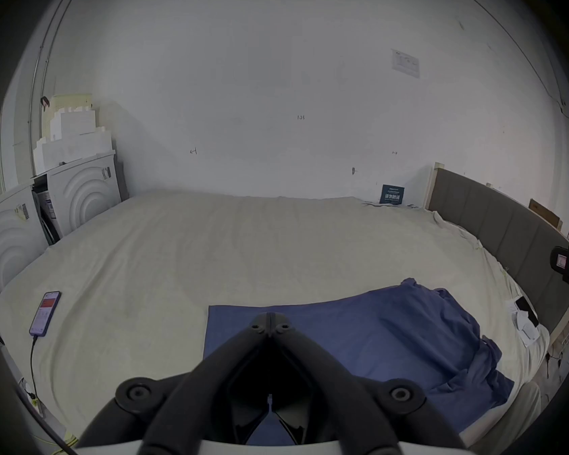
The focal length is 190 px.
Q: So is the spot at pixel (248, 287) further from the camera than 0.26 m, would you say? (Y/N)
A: Y
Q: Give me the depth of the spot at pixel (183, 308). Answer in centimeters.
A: 34.5 cm
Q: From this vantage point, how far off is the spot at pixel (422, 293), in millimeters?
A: 354 mm
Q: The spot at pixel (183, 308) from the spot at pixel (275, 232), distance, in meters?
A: 0.414 m
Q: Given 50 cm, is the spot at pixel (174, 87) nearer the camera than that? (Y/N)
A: N
